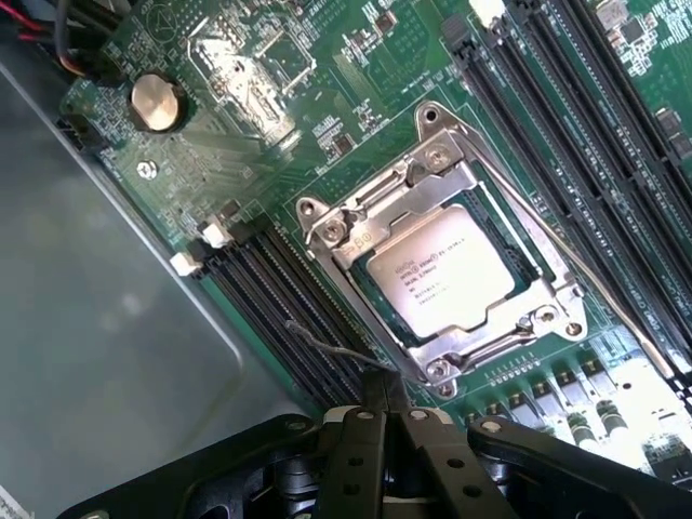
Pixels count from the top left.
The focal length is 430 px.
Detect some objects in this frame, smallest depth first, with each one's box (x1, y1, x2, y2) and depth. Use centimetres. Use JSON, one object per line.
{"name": "black memory slot", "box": [550, 0, 692, 230], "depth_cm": 12.4}
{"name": "black memory slot", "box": [492, 42, 692, 345], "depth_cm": 13.0}
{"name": "black memory slot", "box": [517, 11, 692, 300], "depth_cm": 13.3}
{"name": "black memory slot", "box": [445, 17, 670, 354], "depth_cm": 13.3}
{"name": "silver CPU processor", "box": [296, 102, 587, 398], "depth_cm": 15.3}
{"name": "metal CPU socket", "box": [367, 205, 515, 337], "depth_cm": 15.3}
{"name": "green motherboard", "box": [62, 0, 692, 452], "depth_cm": 15.8}

